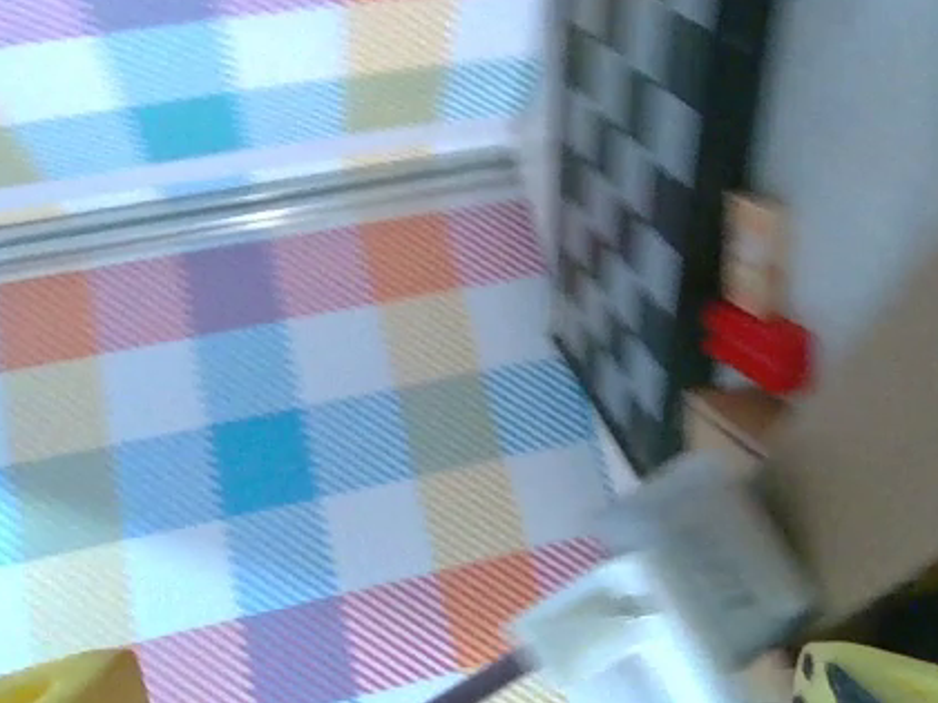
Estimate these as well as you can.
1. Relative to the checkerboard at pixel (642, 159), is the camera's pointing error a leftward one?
Yes
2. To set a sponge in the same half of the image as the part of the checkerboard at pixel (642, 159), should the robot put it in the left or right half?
Right
